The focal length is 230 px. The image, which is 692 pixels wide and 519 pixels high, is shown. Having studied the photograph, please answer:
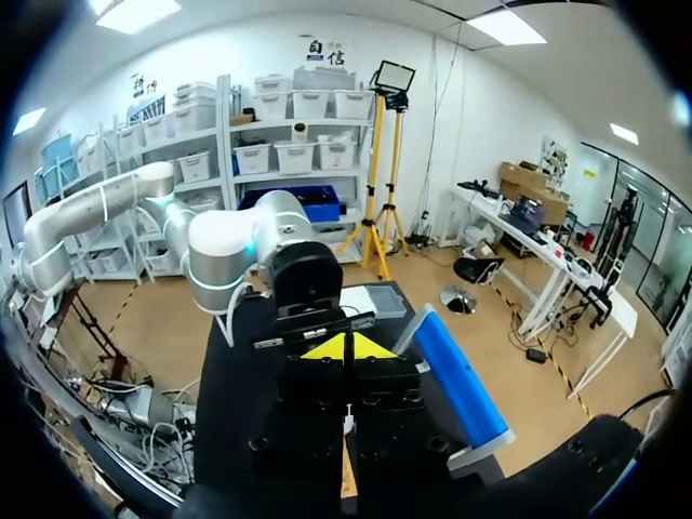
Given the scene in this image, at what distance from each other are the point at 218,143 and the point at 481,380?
2.55 meters

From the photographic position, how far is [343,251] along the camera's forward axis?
2.25 m

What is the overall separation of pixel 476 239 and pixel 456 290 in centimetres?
86.9

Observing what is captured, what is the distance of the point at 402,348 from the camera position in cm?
44.2

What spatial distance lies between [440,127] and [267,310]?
2542 millimetres

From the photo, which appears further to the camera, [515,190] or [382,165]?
[515,190]

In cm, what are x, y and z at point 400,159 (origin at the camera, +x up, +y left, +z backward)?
(100.3, -54.1, -228.8)

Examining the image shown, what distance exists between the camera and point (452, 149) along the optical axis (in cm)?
234.4

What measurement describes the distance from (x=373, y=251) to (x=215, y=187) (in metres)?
1.76

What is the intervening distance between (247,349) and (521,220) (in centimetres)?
224.6

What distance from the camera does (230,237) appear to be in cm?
29.8

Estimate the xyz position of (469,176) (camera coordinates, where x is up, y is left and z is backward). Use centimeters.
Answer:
(98.2, -155.2, -256.9)

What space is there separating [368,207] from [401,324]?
129.2cm

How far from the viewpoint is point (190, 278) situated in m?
0.31

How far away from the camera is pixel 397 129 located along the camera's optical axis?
170.7 centimetres

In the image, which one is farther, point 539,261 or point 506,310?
point 539,261

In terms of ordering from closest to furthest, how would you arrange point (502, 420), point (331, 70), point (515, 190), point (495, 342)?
1. point (502, 420)
2. point (495, 342)
3. point (331, 70)
4. point (515, 190)

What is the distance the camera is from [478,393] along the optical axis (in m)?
0.24

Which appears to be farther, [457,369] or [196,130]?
[196,130]

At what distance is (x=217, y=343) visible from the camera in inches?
22.76

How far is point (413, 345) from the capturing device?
626mm

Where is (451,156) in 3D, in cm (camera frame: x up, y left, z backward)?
(115.4, -121.3, -238.5)

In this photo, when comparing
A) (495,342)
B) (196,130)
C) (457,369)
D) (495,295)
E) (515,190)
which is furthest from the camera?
(515,190)
